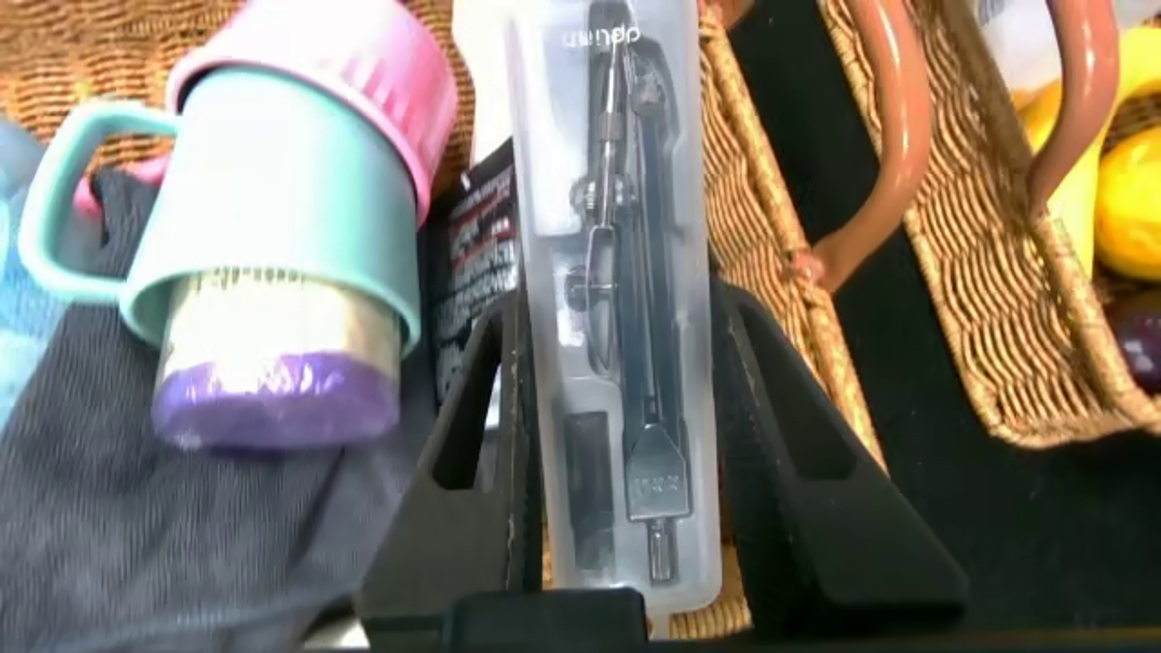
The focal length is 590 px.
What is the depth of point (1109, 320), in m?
0.236
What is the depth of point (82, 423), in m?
0.151
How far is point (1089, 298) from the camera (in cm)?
20.4
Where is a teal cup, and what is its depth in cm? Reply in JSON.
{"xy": [283, 207], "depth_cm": 14.9}
